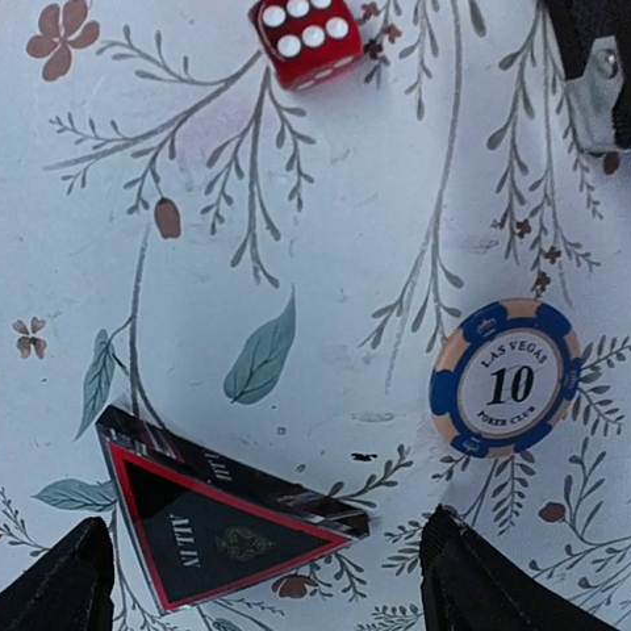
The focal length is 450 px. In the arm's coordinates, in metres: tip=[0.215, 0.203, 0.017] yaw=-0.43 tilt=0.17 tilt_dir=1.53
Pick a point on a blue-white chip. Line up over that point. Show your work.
Blue-white chip: at (505, 375)
Where the gripper would land: (267, 533)
Gap right in the image ≈ 0.054 m
Gap up in the image ≈ 0.036 m
Image right, in the arm's axes = (cos(yaw), sin(yaw)) = (cos(-0.43), sin(-0.43)) = (0.909, -0.417)
Image up, in the arm's axes = (-sin(yaw), cos(yaw)) = (0.417, 0.909)
Move = gap right × image right + gap up × image up = 0.054 × (0.909, -0.417) + 0.036 × (0.417, 0.909) = (0.064, 0.010) m
Target = tip + move = (0.215, 0.203) + (0.064, 0.010) = (0.279, 0.213) m
Length of the move = √(0.064² + 0.010²) = 0.065 m
Lined up before moving (within 0.02 m)? 0.065 ≥ 0.02, so no
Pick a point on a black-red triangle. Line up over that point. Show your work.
Black-red triangle: at (163, 498)
Where the gripper would land: (267, 533)
Gap right in the image ≈ -0.023 m
Gap up in the image ≈ 0.009 m
Image right, in the arm's axes = (cos(yaw), sin(yaw)) = (cos(-0.43), sin(-0.43)) = (0.909, -0.417)
Image up, in the arm's axes = (-sin(yaw), cos(yaw)) = (0.417, 0.909)
Move = gap right × image right + gap up × image up = -0.023 × (0.909, -0.417) + 0.009 × (0.417, 0.909) = (-0.017, 0.018) m
Target = tip + move = (0.215, 0.203) + (-0.017, 0.018) = (0.198, 0.221) m
Length of the move = √((-0.017)² + 0.018²) = 0.025 m
Lined up before moving (within 0.02 m)? 0.025 ≥ 0.02, so no
